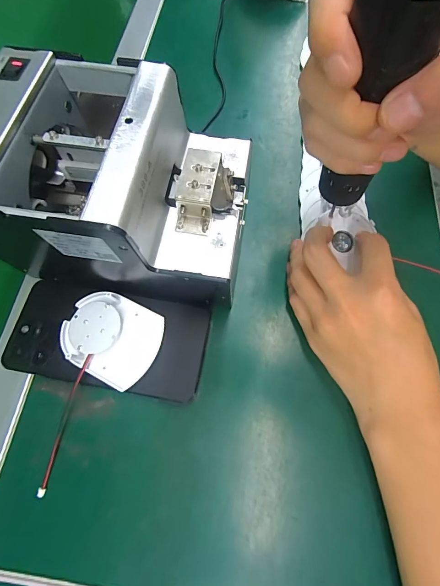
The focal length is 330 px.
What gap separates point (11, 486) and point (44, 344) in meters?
0.10

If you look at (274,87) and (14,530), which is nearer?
(14,530)

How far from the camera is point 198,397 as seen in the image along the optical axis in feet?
0.93

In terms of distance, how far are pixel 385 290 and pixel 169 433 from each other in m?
0.19

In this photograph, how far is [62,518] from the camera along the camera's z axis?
0.899 feet

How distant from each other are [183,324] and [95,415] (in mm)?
96

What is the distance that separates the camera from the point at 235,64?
371 mm

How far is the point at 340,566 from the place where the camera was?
25.6 cm

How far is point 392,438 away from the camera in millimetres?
229

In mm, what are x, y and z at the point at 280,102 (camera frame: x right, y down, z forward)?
(73, -228, 356)

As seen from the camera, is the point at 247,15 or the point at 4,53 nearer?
the point at 4,53

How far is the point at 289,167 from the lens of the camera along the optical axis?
331 millimetres

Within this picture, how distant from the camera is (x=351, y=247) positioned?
0.897 ft

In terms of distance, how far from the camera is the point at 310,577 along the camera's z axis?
255mm

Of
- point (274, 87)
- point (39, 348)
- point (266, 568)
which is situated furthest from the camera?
point (274, 87)

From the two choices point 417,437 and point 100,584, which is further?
point 100,584

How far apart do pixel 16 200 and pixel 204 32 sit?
0.37m

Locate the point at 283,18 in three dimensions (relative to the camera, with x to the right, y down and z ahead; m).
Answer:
(0.090, -0.391, 0.402)

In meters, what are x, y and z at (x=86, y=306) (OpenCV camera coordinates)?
(-0.105, 0.006, 0.279)

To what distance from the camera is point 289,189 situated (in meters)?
0.33

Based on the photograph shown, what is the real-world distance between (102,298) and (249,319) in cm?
12.2

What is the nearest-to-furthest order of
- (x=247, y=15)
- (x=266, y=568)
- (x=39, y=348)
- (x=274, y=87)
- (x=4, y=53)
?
(x=4, y=53)
(x=266, y=568)
(x=39, y=348)
(x=274, y=87)
(x=247, y=15)

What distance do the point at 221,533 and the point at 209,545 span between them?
0.01 meters
